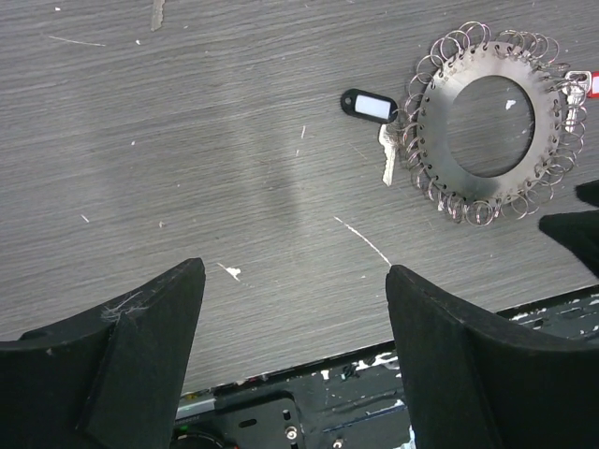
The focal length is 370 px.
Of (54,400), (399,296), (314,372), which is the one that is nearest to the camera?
(54,400)

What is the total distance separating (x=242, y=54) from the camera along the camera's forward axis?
278 mm

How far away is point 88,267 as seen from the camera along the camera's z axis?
0.288 metres

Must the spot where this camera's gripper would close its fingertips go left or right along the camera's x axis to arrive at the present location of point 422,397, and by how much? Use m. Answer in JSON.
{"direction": "right", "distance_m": 0.038}

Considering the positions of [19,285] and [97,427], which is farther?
[19,285]

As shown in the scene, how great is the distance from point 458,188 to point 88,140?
30.3 cm

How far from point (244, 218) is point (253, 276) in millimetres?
50

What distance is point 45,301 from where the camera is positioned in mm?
288

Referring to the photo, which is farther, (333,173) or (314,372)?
(314,372)

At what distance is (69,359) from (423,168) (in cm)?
29.6

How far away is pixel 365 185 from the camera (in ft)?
1.016

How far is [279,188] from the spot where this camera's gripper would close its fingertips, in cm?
15.8

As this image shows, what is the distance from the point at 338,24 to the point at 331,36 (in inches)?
0.42

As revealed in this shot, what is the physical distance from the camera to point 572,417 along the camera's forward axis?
0.053 m

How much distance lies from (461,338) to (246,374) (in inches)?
10.95

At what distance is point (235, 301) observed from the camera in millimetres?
311

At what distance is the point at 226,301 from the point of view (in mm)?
310

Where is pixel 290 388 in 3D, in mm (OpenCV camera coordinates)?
(-8, 148, 332)

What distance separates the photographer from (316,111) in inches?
11.54

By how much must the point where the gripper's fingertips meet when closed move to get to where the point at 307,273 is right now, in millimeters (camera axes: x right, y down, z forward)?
(9, 24, 166)

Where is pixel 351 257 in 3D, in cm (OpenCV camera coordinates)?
(4.5, 2.7, 31.9)

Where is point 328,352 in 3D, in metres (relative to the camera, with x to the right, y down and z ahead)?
(0.026, 0.114, 0.331)

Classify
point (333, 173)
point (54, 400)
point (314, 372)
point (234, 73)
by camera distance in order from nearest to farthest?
1. point (54, 400)
2. point (234, 73)
3. point (333, 173)
4. point (314, 372)

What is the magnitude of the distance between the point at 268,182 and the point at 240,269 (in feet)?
0.250

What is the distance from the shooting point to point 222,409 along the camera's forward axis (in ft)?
1.068

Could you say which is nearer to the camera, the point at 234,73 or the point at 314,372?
the point at 234,73

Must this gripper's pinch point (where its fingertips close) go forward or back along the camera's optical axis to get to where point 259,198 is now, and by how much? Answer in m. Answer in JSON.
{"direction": "forward", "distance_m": 0.149}
